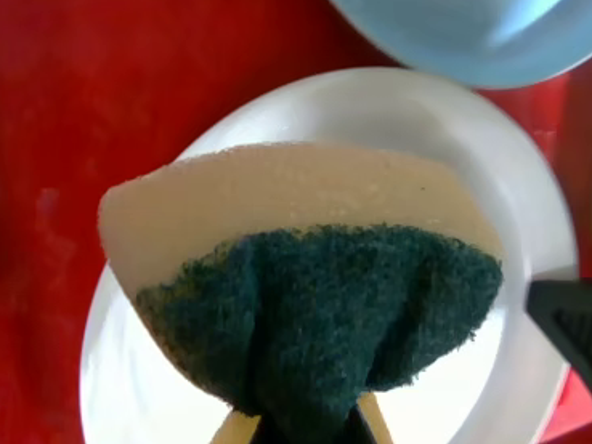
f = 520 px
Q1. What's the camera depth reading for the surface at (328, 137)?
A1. About 174 mm

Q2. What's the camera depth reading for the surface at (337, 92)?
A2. About 167 mm

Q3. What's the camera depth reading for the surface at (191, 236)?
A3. About 76 mm

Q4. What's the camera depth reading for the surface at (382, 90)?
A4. About 172 mm

